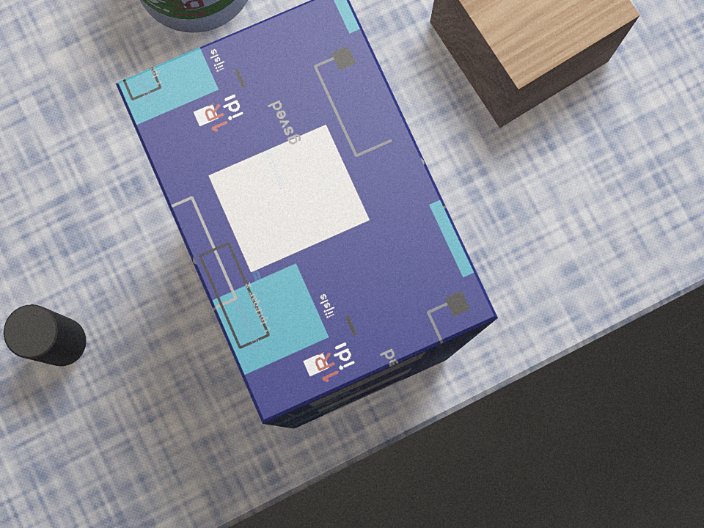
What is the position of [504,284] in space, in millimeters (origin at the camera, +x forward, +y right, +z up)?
(442, 59, -8)

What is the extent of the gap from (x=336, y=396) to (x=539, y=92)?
16.9 centimetres

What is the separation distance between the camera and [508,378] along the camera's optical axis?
0.437 m

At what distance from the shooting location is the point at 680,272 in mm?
443

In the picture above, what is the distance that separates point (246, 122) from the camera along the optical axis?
0.947 feet

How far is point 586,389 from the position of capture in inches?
45.21

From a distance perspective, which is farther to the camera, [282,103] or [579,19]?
[579,19]

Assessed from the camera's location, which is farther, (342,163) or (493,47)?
(493,47)

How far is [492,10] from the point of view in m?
0.405

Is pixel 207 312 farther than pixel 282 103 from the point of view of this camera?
Yes

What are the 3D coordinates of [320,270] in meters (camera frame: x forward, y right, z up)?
(0.283, -0.008, -0.002)

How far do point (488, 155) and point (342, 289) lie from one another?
18.3 centimetres

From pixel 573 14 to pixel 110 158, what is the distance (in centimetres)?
18.3

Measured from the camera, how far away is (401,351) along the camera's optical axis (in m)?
0.280

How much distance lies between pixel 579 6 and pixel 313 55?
0.491ft

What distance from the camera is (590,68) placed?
44.6 centimetres

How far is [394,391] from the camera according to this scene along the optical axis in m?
0.436
